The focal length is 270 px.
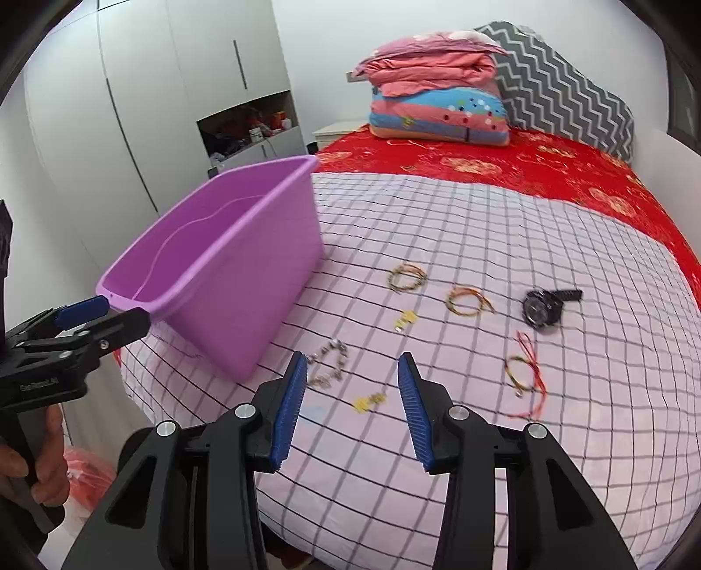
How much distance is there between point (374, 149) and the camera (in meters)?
1.017

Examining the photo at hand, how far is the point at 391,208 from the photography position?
23.84 inches

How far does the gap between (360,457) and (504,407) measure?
17.7 cm

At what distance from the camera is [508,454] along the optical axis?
0.061 meters

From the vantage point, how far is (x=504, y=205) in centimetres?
56.9

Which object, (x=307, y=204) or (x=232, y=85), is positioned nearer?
(x=307, y=204)

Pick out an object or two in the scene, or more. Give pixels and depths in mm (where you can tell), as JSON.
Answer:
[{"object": "gold charm", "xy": [405, 320], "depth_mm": 382}, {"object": "silver bead bracelet", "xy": [329, 364]}, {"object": "red cord bracelet", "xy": [526, 372]}, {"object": "purple plastic bin", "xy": [246, 280], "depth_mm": 298}, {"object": "black watch", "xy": [543, 304], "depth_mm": 307}]

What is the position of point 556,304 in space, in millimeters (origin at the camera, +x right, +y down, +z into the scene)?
(284, 8, 297)

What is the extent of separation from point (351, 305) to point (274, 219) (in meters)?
0.172

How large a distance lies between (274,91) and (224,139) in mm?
600

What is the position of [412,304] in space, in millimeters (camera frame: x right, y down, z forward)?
(91, 7, 400)

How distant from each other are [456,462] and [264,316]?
0.328m

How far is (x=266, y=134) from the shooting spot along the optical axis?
195.5 cm

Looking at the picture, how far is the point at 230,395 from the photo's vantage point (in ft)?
1.088

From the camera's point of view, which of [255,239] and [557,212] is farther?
[557,212]

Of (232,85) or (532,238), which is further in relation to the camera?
(232,85)

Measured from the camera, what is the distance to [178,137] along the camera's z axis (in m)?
1.208

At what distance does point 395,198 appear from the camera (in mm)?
642
